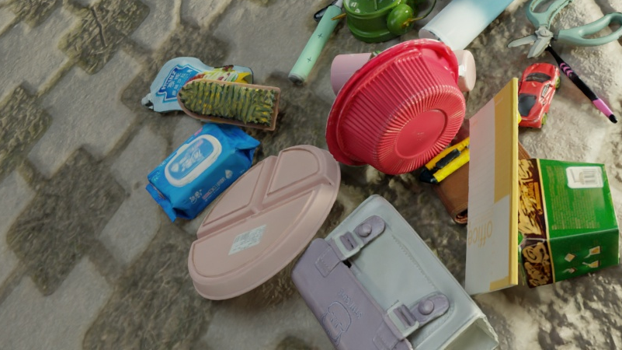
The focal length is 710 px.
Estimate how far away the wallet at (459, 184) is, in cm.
86.8
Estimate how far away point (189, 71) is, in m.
1.119
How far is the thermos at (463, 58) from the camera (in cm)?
98.4
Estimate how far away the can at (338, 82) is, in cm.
92.6
